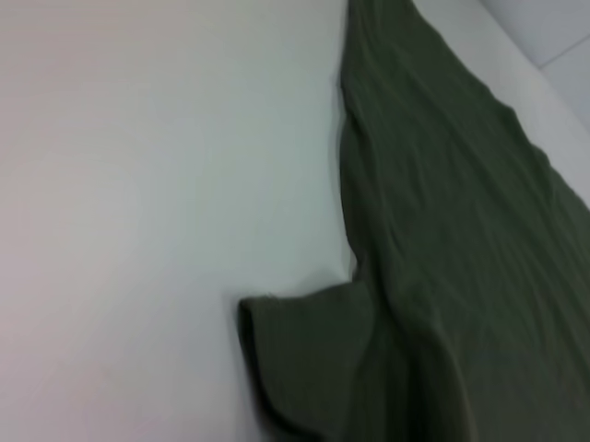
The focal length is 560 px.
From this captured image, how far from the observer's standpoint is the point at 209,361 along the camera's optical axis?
20.2 centimetres

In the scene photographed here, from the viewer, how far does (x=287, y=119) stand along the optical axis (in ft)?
1.048

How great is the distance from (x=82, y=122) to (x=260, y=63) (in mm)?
142

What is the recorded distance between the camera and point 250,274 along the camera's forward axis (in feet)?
0.781

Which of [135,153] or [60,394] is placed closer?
[60,394]

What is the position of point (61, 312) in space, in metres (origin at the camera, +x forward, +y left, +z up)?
(0.171, 0.069, -0.027)

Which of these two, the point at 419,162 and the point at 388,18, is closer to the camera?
the point at 419,162

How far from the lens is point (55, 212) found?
18.6 centimetres

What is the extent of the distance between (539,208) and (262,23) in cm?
37.8

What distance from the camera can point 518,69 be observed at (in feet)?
2.818

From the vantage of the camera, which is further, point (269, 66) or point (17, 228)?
point (269, 66)

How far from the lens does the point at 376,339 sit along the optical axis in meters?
0.273

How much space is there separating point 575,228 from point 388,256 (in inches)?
17.83

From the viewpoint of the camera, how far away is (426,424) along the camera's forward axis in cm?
26.5

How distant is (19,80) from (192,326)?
4.18 inches

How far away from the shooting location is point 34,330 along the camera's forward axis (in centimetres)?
16.3

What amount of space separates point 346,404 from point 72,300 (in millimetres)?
123

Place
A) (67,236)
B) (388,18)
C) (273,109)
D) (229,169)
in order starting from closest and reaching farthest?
(67,236)
(229,169)
(273,109)
(388,18)

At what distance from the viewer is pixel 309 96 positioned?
352 mm

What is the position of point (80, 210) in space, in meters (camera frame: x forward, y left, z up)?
(0.193, 0.071, 0.005)

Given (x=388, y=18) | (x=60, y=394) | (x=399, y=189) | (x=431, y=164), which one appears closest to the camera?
(x=60, y=394)

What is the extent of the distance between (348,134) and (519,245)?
0.233 metres

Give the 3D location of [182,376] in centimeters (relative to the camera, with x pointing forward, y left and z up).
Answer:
(19.2, 3.6, -5.1)
